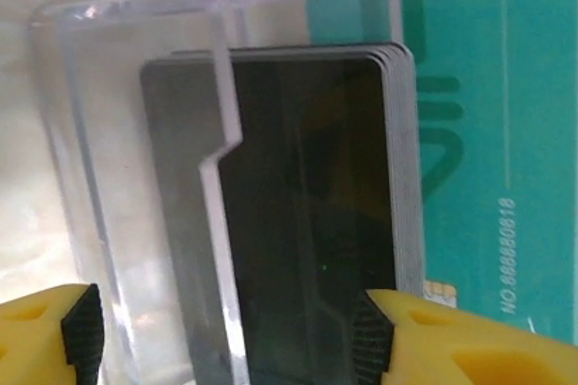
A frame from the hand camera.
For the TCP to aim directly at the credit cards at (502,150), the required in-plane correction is 0.055m to the right and 0.016m up.
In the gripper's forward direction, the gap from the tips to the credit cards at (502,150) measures 0.028m.
